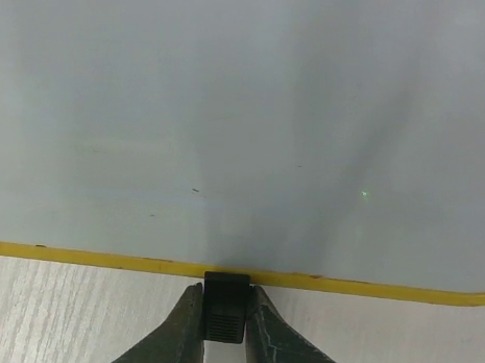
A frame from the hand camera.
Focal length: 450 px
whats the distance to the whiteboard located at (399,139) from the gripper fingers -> The gap is 0.075 m.
